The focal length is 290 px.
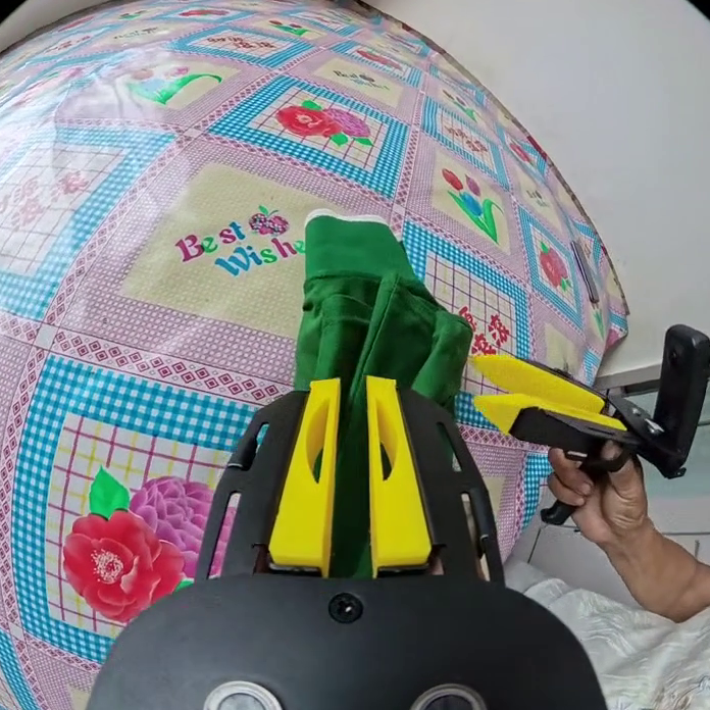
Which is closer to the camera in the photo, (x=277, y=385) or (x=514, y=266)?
(x=277, y=385)

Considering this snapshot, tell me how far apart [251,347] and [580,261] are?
3.005ft

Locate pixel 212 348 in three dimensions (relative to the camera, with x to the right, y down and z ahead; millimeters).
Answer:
(-111, -7, 208)

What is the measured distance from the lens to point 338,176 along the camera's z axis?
32.5 cm

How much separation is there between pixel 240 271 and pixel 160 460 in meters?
0.166

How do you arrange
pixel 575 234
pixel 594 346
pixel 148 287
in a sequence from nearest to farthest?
1. pixel 148 287
2. pixel 594 346
3. pixel 575 234

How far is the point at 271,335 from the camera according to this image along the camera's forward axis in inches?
9.15

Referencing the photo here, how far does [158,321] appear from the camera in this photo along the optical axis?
19.5 centimetres

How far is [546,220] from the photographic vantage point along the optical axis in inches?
24.65

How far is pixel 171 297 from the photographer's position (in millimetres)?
205

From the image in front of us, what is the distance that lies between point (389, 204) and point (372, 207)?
0.031 metres

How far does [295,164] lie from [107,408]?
0.321m

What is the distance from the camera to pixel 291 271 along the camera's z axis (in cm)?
25.6

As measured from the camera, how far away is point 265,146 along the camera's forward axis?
29.4 centimetres

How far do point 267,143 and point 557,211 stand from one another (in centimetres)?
86.8

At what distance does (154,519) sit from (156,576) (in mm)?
47

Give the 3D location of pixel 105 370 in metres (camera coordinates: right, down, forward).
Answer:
(-0.187, 0.006, 0.166)

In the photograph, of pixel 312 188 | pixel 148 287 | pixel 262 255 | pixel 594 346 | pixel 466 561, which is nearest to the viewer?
pixel 466 561

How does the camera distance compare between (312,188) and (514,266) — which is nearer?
(312,188)

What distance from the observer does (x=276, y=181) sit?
0.930 ft

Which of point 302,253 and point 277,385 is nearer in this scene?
point 277,385

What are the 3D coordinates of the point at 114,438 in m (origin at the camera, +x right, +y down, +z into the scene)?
(-0.174, 0.055, 0.156)

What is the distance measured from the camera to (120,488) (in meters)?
0.148
